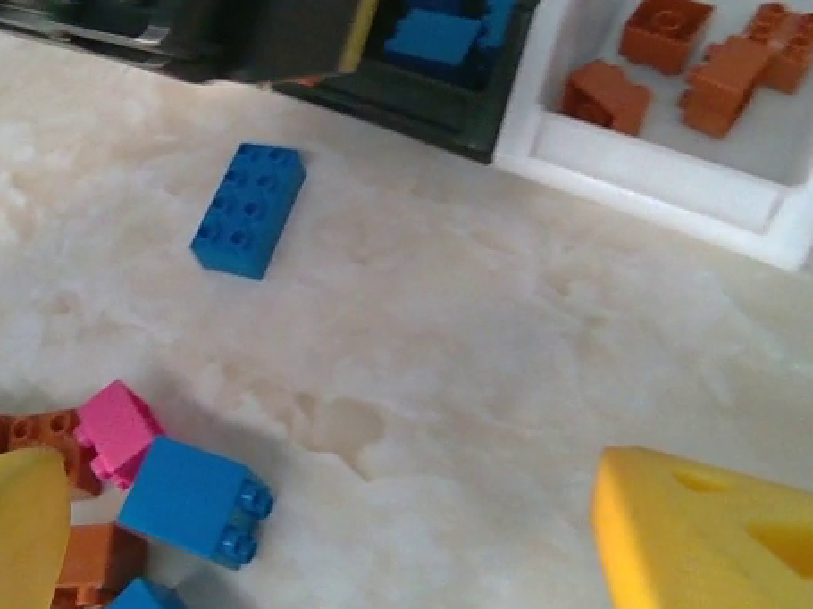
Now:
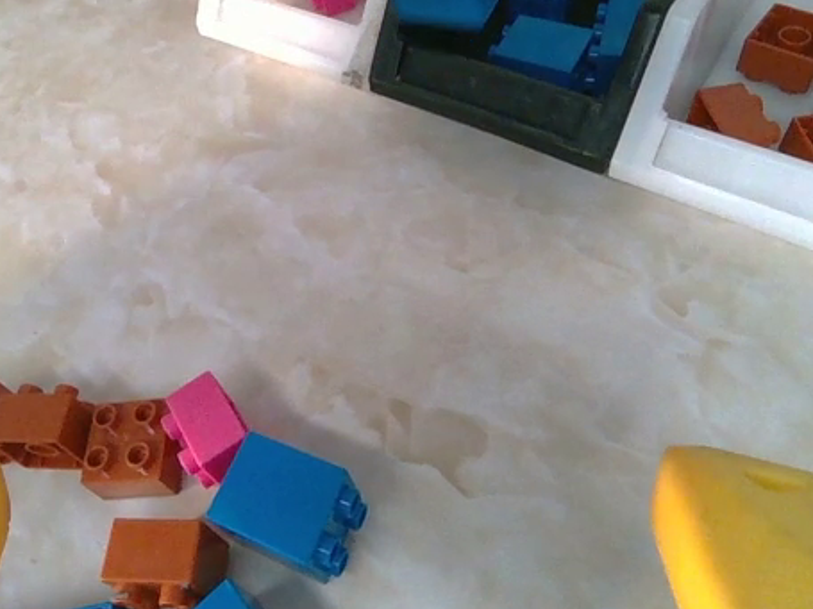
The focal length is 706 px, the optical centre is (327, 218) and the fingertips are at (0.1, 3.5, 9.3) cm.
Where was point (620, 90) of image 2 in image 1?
[498, 86]
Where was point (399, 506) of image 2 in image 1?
[304, 493]
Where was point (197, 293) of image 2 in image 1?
[112, 300]
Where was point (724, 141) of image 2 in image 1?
[595, 131]
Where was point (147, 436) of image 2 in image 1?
[63, 445]
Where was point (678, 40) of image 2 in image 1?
[548, 36]
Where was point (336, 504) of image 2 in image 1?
[238, 499]
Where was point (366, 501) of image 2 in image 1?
[273, 491]
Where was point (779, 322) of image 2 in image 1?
[650, 297]
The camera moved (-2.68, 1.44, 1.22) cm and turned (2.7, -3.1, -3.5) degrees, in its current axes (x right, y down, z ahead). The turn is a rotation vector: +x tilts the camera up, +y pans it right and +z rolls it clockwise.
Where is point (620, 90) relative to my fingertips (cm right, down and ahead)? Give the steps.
Same point in image 1: (498, 86)
Lens distortion: small
With the camera's turn undone = (498, 86) rotated by (-2.7, 3.1, 3.5) degrees = (544, 130)
Parallax in x = 544 − 620 = -76 px
Pixels from centre = 544 − 327 = 217 px
Depth = (focal length × move right − pixels from centre × move ahead) ÷ parallax = (706 × (-2.68) − 217 × 1.22) ÷ (-76) = (-1892.08 − 264.74) ÷ (-76) = -2156.82 ÷ (-76) = 28.4 cm
Right of the camera = (x − centre x) × depth ÷ focal length = (620 − 327) × 28.4 ÷ 706 = 11.8 cm
Down from the camera = (y − centre y) × depth ÷ focal length = (90 − 218) × 28.4 ÷ 706 = -5.1 cm
Offset = (right, down, depth) − fingertips = (11.8, -5.1, 28.4) − (0.1, 3.5, 9.3) = (11.7, -8.6, 19.1) cm
Is that point where the fingertips would close? no
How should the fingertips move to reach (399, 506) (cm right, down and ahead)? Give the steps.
Same point in image 1: (304, 493)
Lens distortion: small
With the camera's turn undone = (304, 493) rotated by (-2.7, 3.1, 3.5) degrees = (324, 531)
Parallax in x = 324 − 399 = -75 px
Pixels from centre = 324 − 327 = -3 px
Depth = (focal length × move right − pixels from centre × move ahead) ÷ parallax = (706 × (-2.68) − (-3) × 1.22) ÷ (-75) = (-1892.08 − (-3.66)) ÷ (-75) = -1888.42 ÷ (-75) = 25.2 cm
Right of the camera = (x − centre x) × depth ÷ focal length = (399 − 327) × 25.2 ÷ 706 = 2.6 cm
Down from the camera = (y − centre y) × depth ÷ focal length = (506 − 218) × 25.2 ÷ 706 = 10.3 cm
Offset = (right, down, depth) − fingertips = (2.6, 10.3, 25.2) − (0.1, 3.5, 9.3) = (2.5, 6.8, 15.9) cm
Is that point where the fingertips would close? no
